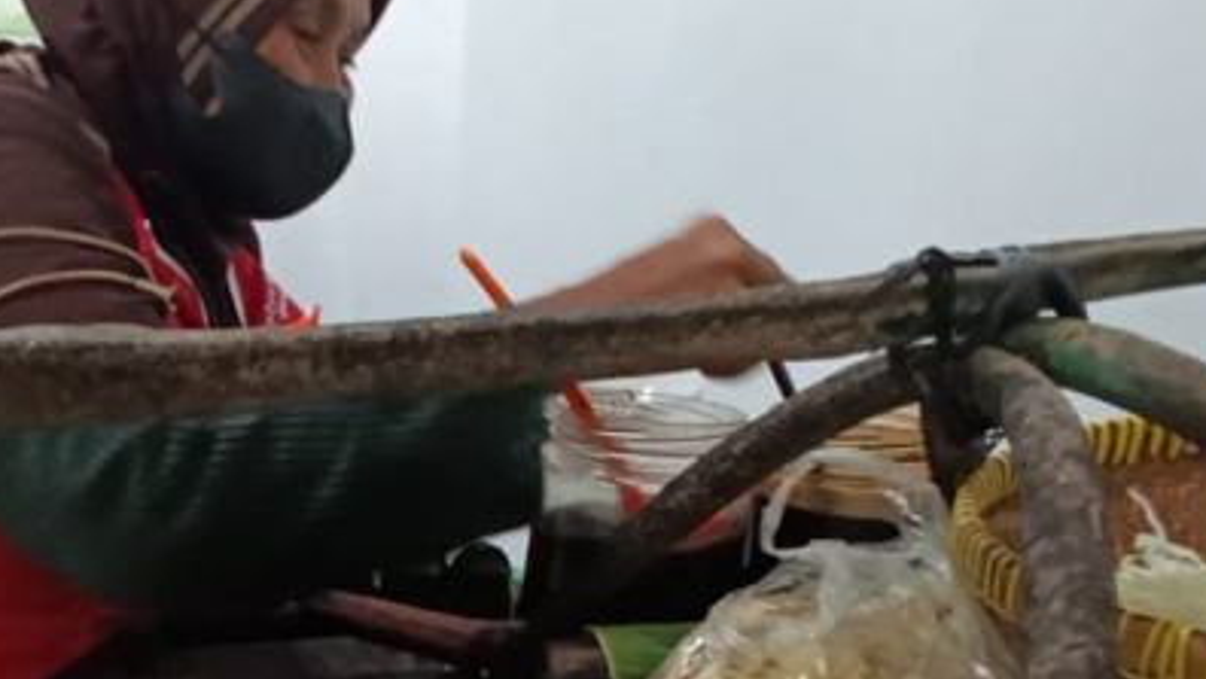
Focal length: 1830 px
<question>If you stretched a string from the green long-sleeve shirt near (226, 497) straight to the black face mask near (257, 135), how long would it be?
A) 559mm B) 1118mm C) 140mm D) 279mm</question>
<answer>D</answer>
